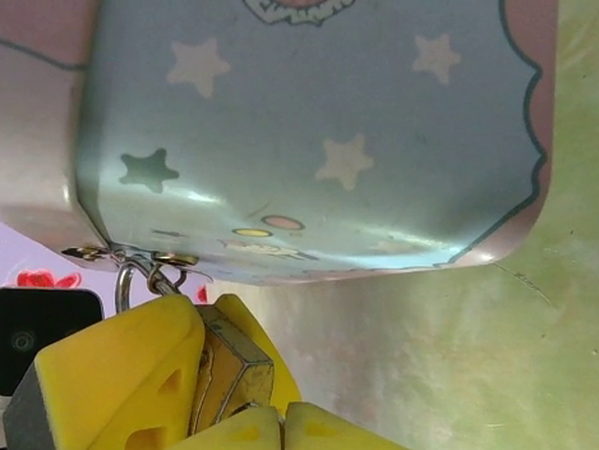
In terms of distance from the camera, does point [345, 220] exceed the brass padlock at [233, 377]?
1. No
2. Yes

1.

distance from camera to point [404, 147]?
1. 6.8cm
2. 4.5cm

1.

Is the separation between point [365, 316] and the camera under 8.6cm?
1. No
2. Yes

1.

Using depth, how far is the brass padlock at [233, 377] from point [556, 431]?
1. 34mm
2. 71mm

2.

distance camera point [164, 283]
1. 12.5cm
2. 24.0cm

1.

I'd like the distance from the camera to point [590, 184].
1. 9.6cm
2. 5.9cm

1.

